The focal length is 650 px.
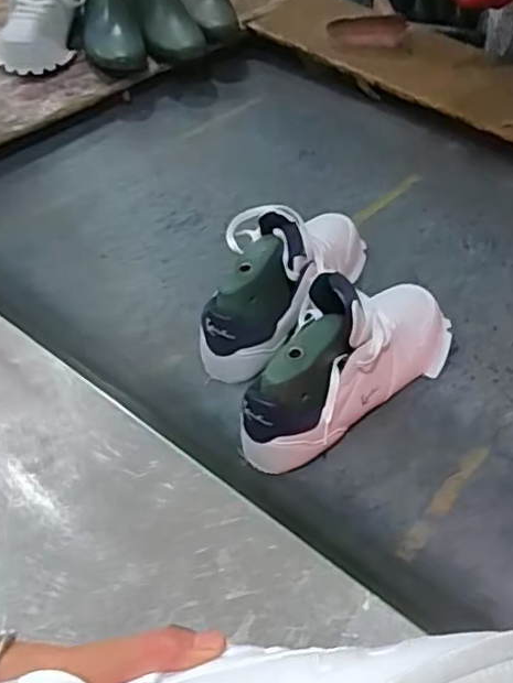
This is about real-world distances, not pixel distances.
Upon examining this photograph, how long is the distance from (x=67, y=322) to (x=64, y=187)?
26.3 centimetres

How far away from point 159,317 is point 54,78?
1.763 feet

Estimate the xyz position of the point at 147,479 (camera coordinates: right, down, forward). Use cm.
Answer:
(-9.2, 12.2, 58.4)

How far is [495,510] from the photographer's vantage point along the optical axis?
58.3cm

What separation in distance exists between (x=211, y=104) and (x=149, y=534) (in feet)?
2.563

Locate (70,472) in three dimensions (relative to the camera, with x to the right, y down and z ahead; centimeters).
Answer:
(-16.0, 11.6, 59.7)

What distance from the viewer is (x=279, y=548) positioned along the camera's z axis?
532mm

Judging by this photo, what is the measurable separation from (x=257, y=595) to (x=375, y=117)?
817 millimetres

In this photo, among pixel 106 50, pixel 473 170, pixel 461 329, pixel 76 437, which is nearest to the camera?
pixel 76 437

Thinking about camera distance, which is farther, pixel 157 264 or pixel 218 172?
pixel 218 172

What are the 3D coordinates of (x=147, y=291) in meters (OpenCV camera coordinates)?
(-0.126, -0.058, 0.807)

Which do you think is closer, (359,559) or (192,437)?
(359,559)

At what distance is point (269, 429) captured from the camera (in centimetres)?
58.0

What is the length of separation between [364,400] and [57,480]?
0.288 meters

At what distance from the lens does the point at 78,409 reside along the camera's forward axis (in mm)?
640

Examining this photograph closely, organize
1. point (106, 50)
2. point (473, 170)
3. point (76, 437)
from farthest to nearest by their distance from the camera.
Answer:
1. point (106, 50)
2. point (473, 170)
3. point (76, 437)

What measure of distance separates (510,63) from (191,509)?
1.003 metres

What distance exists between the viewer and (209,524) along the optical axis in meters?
0.549

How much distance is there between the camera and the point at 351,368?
0.602 m

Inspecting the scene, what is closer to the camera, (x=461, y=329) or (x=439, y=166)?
(x=461, y=329)

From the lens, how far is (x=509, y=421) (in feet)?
2.150

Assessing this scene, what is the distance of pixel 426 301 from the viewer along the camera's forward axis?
72.9 centimetres

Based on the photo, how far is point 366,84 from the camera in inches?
43.68
